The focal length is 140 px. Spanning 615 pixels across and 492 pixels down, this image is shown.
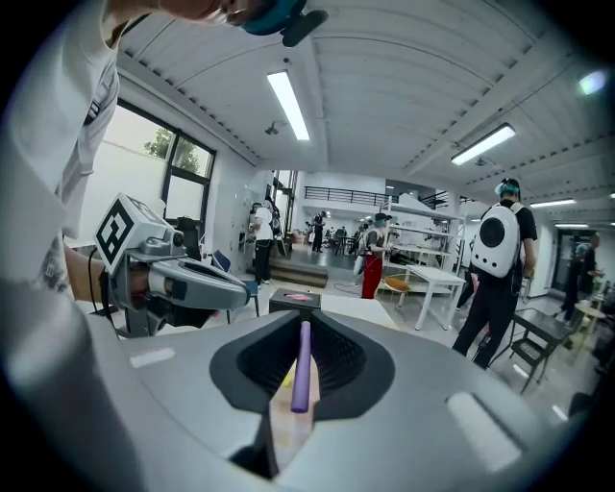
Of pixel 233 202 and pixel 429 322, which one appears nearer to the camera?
pixel 429 322

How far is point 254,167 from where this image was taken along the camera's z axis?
3492 mm

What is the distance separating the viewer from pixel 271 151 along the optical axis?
9.805ft

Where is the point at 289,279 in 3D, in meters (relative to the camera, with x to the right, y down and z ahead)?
(-0.389, 0.819, 3.069)

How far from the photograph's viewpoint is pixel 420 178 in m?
2.779

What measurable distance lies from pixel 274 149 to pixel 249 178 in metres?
1.010

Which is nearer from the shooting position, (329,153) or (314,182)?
(329,153)

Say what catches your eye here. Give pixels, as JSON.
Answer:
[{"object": "purple straw", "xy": [302, 370]}]

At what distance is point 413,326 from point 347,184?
3.627 meters

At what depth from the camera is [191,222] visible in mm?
1790

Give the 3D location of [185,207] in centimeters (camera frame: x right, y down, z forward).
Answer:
(-224.8, -62.9, 220.0)

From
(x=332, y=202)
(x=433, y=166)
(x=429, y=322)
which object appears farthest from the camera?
(x=332, y=202)

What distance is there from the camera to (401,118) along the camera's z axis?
141.4cm

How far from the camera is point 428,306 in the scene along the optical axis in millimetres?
1423

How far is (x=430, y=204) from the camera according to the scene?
11.049 feet

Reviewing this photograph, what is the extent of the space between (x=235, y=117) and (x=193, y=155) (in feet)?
3.504

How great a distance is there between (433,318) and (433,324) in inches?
9.34

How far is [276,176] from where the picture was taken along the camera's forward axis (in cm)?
404.0
